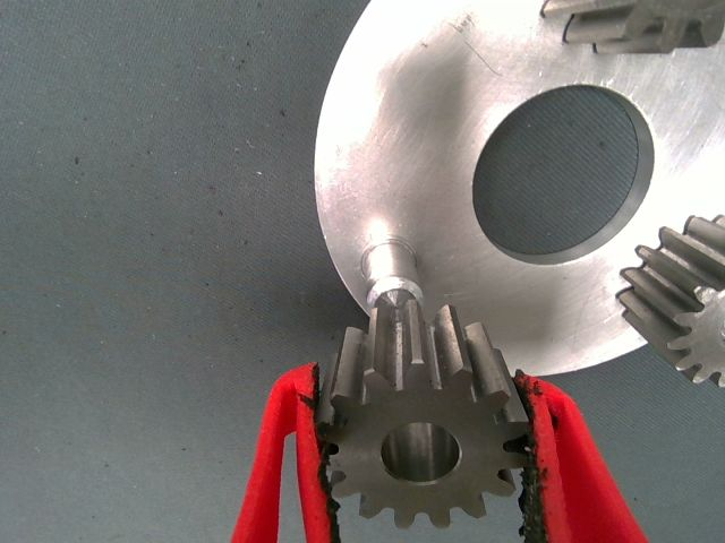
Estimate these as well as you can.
depth diff the spot at pixel (113, 405) - the spot at pixel (543, 502): 97 mm.
farther item, the spot at pixel (580, 40) vs the spot at pixel (602, 390): The spot at pixel (602, 390).
the spot at pixel (258, 483) depth: 68 mm.
farther from camera (the spot at pixel (576, 513) vs the spot at pixel (49, 197)): The spot at pixel (49, 197).
true distance the spot at pixel (113, 405) to the spot at pixel (580, 40): 191 mm.
